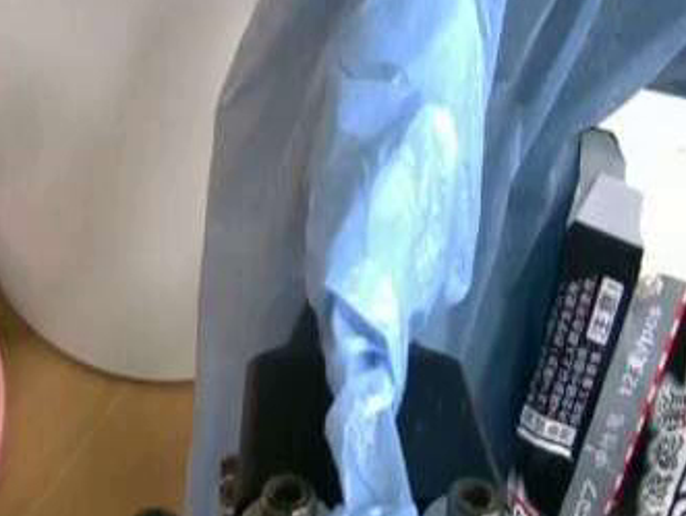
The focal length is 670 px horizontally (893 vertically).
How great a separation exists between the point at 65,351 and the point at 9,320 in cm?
5.5

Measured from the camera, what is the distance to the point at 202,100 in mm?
339

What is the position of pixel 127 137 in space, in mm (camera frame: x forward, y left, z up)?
(348, 115, 48)

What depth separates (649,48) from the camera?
7.64 inches

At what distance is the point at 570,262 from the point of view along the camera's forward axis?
0.676 feet

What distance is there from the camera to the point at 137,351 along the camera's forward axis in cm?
46.4

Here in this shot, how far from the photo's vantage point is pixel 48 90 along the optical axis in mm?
334

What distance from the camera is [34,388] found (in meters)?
0.477

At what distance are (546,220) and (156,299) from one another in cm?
28.6

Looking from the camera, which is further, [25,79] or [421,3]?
[25,79]

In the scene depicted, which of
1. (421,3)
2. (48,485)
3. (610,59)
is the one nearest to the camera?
(421,3)

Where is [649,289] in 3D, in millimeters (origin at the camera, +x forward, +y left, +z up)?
(201, -88, -7)

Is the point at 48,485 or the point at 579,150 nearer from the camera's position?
the point at 579,150

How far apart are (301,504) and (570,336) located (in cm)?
13.9

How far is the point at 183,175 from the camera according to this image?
368 millimetres

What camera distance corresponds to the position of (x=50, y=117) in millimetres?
343

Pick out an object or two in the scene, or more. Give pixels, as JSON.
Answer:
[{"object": "crinkly light blue plastic bag", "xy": [376, 311]}]

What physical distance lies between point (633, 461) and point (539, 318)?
0.043m
